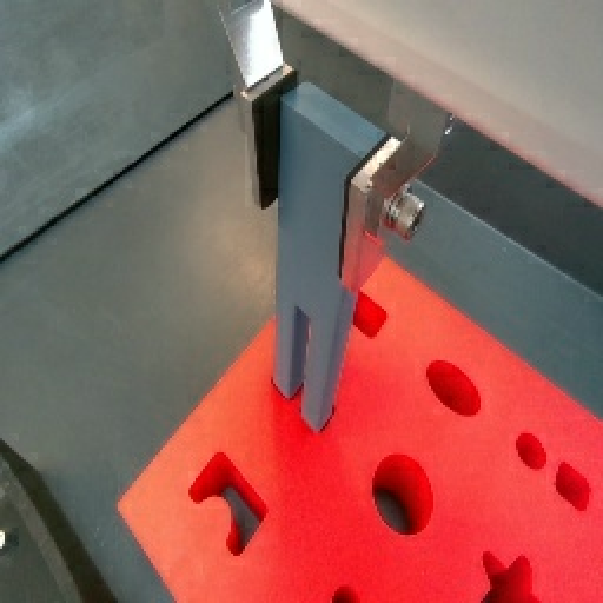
> camera to point <538, 128> distance pls
I need it in meters. Tell me briefly.
The camera is 0.07 meters from point <538, 128>.
> Estimate depth: point <535, 111>. I need it in meters. Tell me briefly.
It's roughly 0.06 meters from the lens.
> How much distance lies between point <55, 387> and point <392, 170>, point to point? I need it in meters. Tell me briefly.
0.30 meters or so.
> Distance of point <55, 387> from camera < 0.4 meters? (Y/N)
Y.
> camera to point <392, 170> distance pls
I need it in meters. Tell me briefly.
Somewhere near 0.11 meters.
> Could you estimate how far point <481, 161> is from the camera? I need it in meters. Tell me briefly.
Roughly 0.38 meters.
